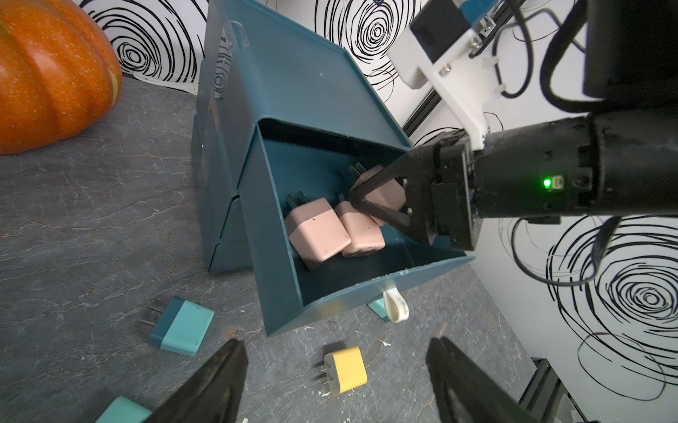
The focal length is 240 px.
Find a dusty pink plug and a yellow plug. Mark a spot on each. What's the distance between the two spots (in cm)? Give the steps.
Dusty pink plug: pixel (361, 226), depth ~ 21.8 cm
Yellow plug: pixel (347, 375), depth ~ 28.9 cm
Offset in the image plane ~ 17.4 cm
Depth offset = 28.9 - 21.8 = 7.1 cm
Straight-line distance = sqrt(offset in the image plane**2 + depth offset**2) = sqrt(17.4**2 + 7.1**2) = 18.8 cm
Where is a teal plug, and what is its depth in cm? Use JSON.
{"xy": [177, 333], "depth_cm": 22.8}
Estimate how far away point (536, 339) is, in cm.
59.9
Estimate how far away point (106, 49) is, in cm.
27.4
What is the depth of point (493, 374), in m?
0.463
